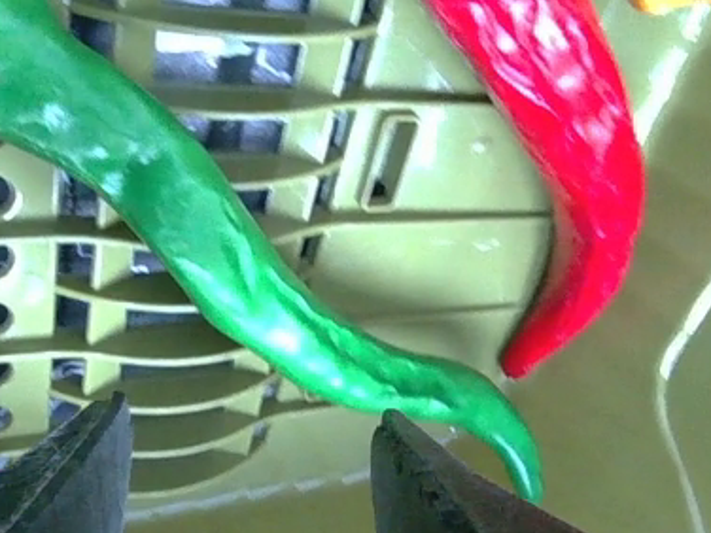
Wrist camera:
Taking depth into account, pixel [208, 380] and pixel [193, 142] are eight centimetres apart.
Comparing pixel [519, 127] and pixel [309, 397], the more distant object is pixel [309, 397].
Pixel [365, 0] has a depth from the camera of eighteen centimetres.
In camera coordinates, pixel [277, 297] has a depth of seventeen centimetres.
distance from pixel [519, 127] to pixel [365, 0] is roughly four centimetres
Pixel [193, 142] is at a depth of fifteen centimetres.
